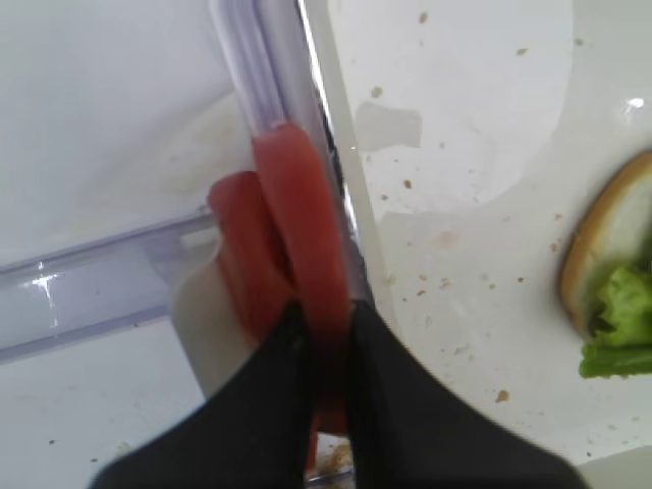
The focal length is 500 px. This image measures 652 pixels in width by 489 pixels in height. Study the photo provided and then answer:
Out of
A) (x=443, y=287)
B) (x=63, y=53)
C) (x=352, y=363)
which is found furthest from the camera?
(x=443, y=287)

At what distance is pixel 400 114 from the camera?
0.162 meters

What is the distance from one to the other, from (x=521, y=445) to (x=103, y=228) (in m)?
0.149

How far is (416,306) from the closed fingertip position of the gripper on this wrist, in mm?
79

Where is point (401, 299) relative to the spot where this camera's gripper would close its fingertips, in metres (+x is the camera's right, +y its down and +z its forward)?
(0.028, 0.002, 0.069)

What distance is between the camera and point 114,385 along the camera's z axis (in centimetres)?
19.5

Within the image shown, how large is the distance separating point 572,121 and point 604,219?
0.035 meters

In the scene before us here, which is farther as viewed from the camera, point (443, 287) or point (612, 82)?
point (443, 287)

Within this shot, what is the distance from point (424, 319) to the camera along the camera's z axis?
0.195 meters

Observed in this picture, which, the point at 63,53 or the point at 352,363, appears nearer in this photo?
the point at 352,363

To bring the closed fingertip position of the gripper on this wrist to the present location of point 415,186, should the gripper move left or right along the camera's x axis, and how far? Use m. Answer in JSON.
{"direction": "right", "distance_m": 0.029}

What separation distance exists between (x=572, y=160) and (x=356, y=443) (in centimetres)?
12.6

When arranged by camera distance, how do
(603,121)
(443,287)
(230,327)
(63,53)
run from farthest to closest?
(443,287), (603,121), (63,53), (230,327)

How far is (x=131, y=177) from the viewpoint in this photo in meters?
0.163

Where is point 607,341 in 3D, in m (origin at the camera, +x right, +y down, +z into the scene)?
(0.093, 0.040, 0.166)

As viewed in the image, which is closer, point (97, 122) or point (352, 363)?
point (352, 363)

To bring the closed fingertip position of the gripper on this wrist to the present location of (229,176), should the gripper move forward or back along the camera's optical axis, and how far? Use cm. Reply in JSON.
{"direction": "forward", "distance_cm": 2.9}

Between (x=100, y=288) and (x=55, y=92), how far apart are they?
6.8 cm

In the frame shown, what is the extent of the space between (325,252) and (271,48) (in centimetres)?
8.0

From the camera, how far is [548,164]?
174mm

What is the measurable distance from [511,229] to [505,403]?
0.273ft

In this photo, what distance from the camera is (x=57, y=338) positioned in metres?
0.184

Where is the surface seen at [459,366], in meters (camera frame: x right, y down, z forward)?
(0.055, 0.060, 0.206)

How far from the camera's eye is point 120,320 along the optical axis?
0.604ft

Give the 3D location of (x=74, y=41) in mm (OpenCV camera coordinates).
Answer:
(-73, -52, 146)

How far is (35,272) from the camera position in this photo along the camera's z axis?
0.568ft

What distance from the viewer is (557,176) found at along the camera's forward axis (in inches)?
6.92
